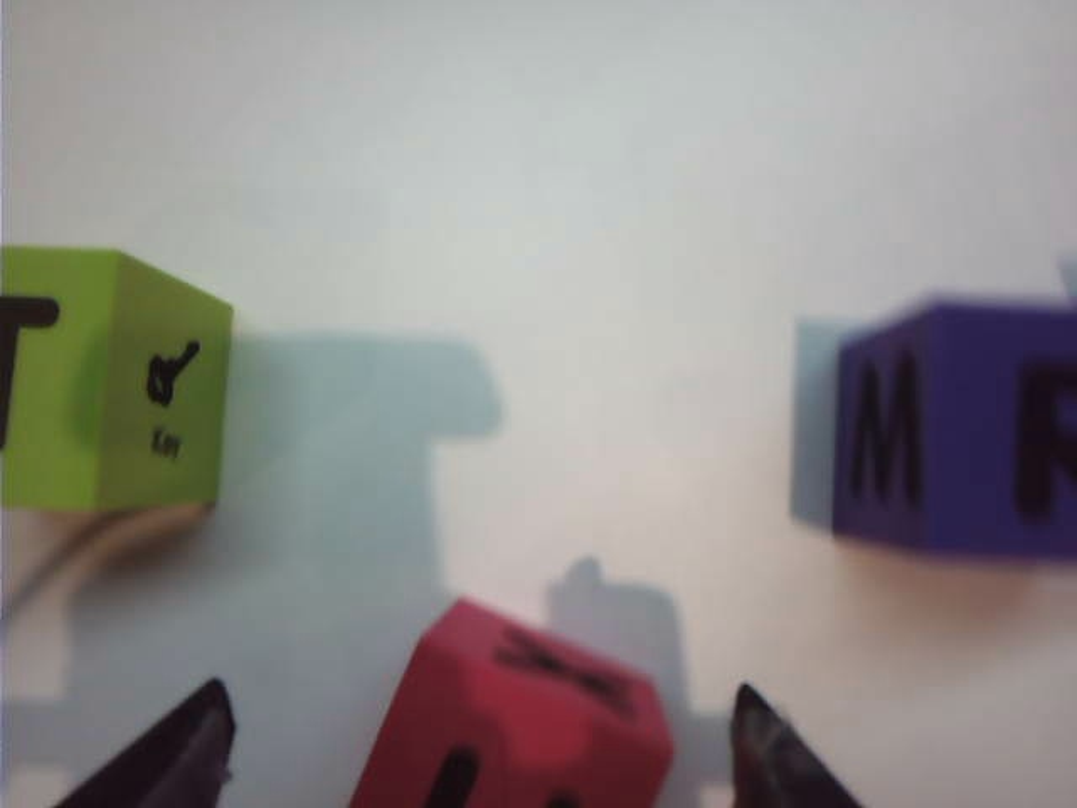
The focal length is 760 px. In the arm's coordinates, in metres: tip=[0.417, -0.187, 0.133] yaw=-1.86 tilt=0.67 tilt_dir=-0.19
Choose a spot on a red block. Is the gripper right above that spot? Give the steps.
Red block: pixel (510, 716)
Spot straight below the gripper: (528, 641)
Error right in the image ≈ -0.001 m
Error up in the image ≈ -0.011 m
Image right, in the arm's axes = (cos(yaw), sin(yaw)) = (cos(-1.86), sin(-1.86)) = (-0.285, -0.958)
Image up, in the arm's axes = (-sin(yaw), cos(yaw)) = (0.958, -0.285)
Move = error right × image right + error up × image up = -0.001 × (-0.285, -0.958) + (-0.011) × (0.958, -0.285) = (-0.010, 0.004) m
Target = tip + move = (0.417, -0.187) + (-0.010, 0.004) = (0.407, -0.183) m
Length of the move = √((-0.010)² + 0.004²) = 0.011 m
Lined up (within 0.02 m)? 0.011 < 0.02, so yes
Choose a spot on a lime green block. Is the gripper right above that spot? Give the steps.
Lime green block: pixel (118, 386)
Spot straight below the gripper: (528, 641)
Error right in the image ≈ -0.079 m
Error up in the image ≈ 0.048 m
Image right, in the arm's axes = (cos(yaw), sin(yaw)) = (cos(-1.86), sin(-1.86)) = (-0.285, -0.958)
Image up, in the arm's axes = (-sin(yaw), cos(yaw)) = (0.958, -0.285)
Move = error right × image right + error up × image up = -0.079 × (-0.285, -0.958) + 0.048 × (0.958, -0.285) = (0.068, 0.062) m
Target = tip + move = (0.417, -0.187) + (0.068, 0.062) = (0.485, -0.125) m
Length of the move = √(0.068² + 0.062²) = 0.092 m
Lined up (within 0.02 m)? 0.092 ≥ 0.02, so no
